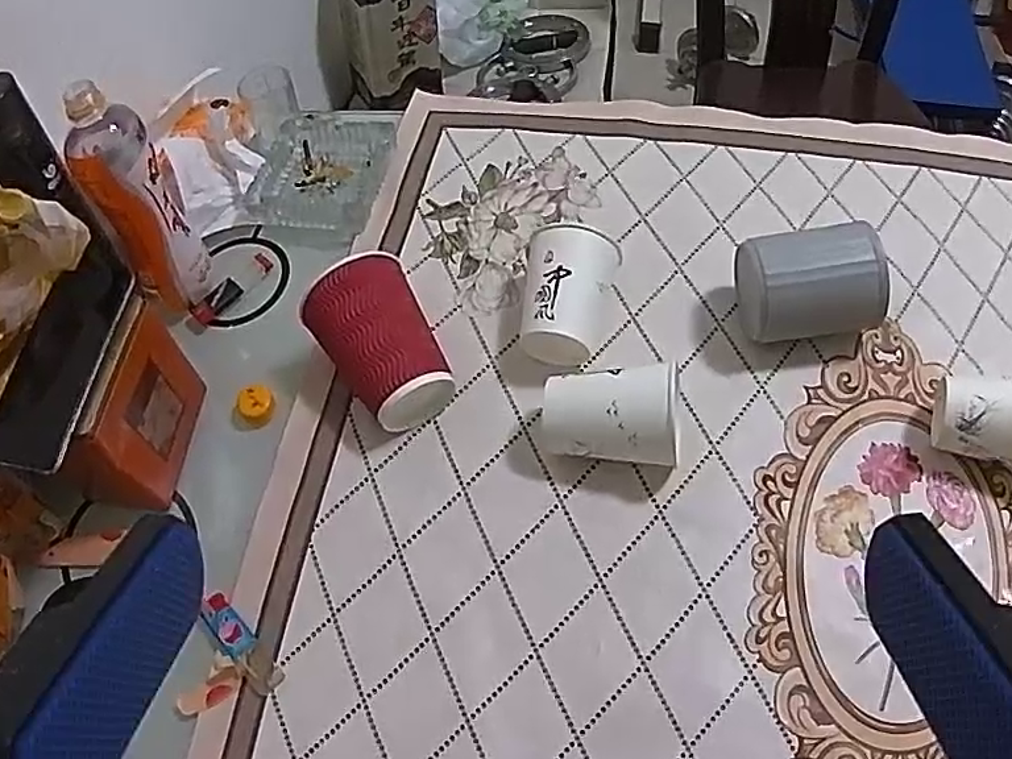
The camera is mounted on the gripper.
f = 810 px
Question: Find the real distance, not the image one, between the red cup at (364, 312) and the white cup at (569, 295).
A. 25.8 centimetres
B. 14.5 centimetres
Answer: B

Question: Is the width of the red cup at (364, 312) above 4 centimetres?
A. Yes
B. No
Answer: A

